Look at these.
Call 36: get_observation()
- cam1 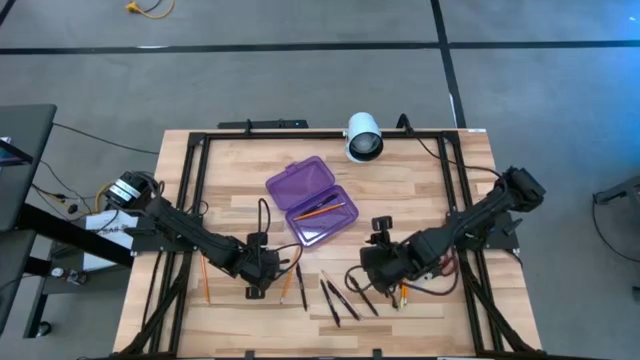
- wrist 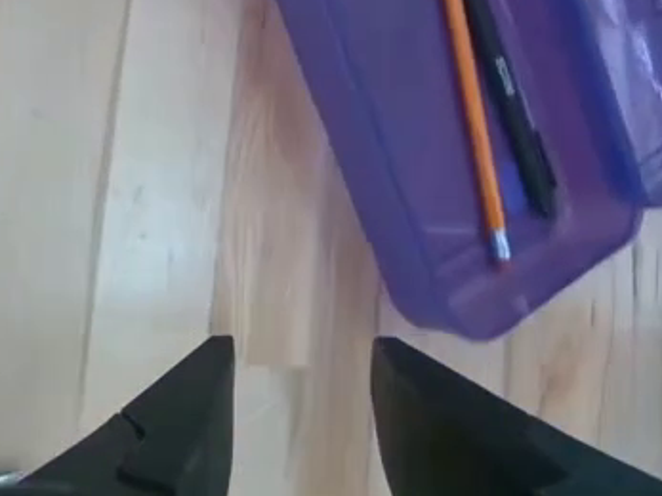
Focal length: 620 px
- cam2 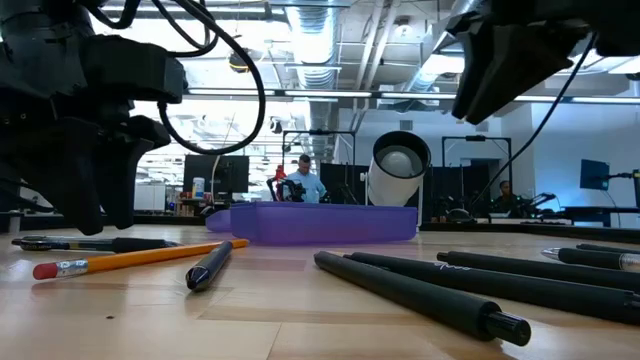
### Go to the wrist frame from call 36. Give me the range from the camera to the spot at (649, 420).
about 37.5 cm

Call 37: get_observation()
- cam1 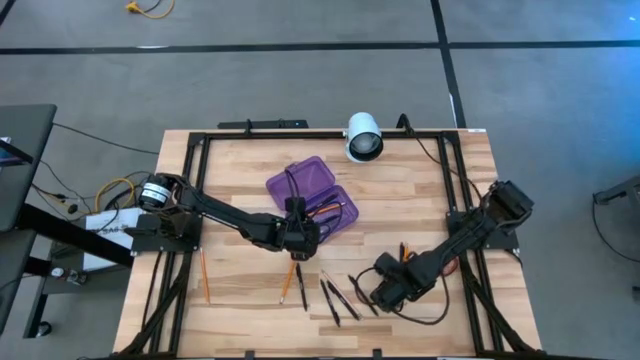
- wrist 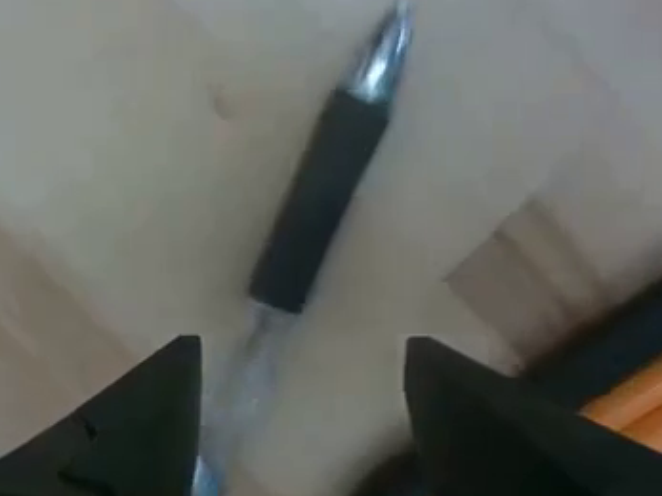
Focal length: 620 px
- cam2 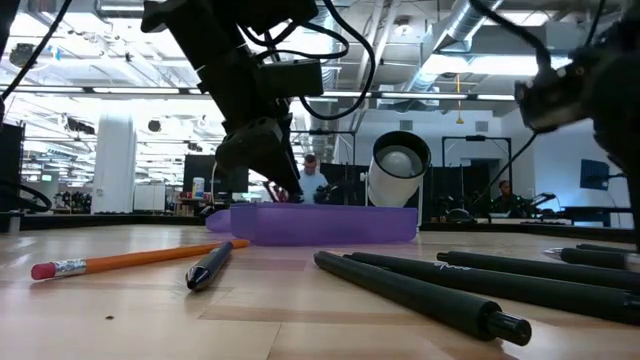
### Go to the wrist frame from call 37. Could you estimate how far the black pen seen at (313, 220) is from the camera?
about 11.0 cm

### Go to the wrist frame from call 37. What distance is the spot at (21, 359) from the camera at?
about 11.3 cm

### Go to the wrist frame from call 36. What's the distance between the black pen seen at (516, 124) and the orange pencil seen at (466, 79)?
about 3.6 cm

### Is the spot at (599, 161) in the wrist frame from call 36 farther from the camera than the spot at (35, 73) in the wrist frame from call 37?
yep

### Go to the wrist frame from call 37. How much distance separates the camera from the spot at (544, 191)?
about 11.6 cm

